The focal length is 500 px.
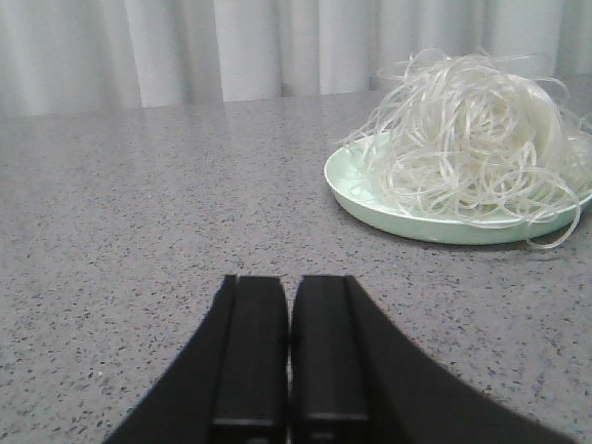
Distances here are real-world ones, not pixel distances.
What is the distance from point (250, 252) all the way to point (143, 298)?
0.070 meters

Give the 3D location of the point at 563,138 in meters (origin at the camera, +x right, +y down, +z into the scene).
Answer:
(0.163, -0.051, 0.307)

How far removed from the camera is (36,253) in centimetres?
33.4

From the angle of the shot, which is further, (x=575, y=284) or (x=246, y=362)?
(x=575, y=284)

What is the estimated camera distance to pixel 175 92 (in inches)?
27.82

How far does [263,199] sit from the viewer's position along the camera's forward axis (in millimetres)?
388

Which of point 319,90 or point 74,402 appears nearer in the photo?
point 74,402

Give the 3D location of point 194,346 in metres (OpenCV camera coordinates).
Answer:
(-0.018, 0.021, 0.088)

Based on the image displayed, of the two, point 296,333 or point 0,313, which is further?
point 0,313

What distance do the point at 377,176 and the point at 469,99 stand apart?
0.095 meters

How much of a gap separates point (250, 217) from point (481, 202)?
0.509 ft

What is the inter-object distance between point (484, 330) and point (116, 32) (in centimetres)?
64.6

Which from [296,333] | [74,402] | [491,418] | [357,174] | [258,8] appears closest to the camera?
[491,418]

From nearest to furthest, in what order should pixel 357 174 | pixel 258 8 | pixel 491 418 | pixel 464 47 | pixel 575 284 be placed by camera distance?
pixel 491 418
pixel 575 284
pixel 357 174
pixel 258 8
pixel 464 47

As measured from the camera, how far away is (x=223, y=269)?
0.986ft

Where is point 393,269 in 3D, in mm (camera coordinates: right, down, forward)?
(56, 27, 288)

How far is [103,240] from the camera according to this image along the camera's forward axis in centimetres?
34.3

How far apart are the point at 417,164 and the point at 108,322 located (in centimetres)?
21.3

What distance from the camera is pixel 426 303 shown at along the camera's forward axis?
0.848ft

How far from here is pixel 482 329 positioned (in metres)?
0.238

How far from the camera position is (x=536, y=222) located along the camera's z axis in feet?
0.974

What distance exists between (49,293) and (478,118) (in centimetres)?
27.4

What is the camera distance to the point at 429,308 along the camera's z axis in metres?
0.254
